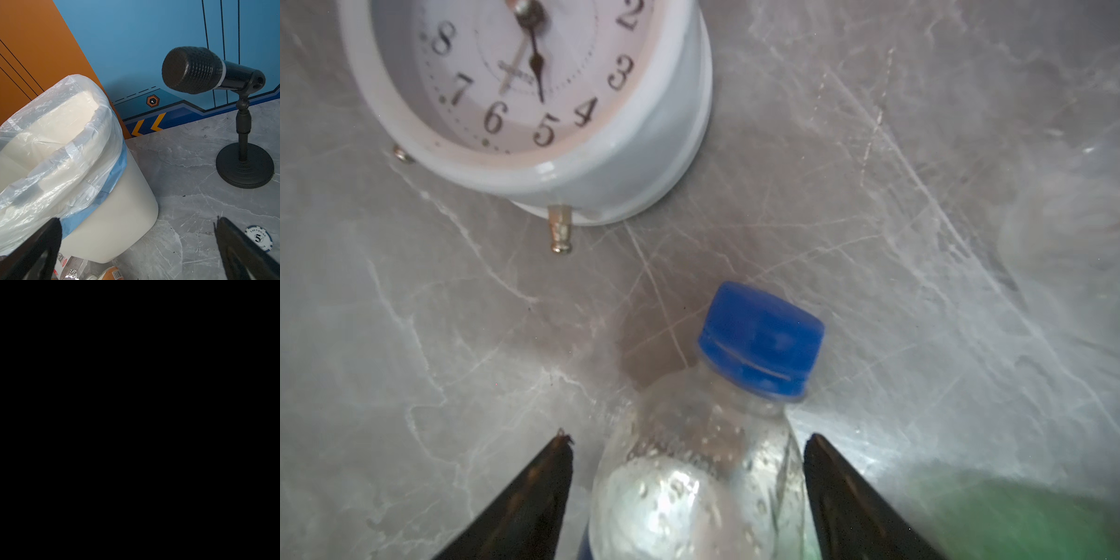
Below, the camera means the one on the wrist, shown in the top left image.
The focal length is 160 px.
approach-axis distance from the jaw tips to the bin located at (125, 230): 13.3 centimeters
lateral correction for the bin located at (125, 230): Left
